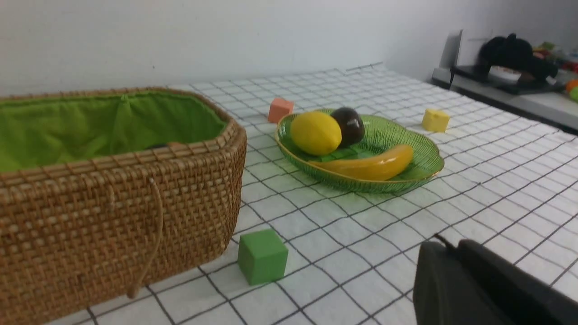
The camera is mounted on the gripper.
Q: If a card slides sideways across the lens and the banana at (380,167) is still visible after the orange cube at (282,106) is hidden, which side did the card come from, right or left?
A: Left.
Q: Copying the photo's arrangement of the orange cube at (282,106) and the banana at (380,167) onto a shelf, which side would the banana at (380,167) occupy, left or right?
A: Right.
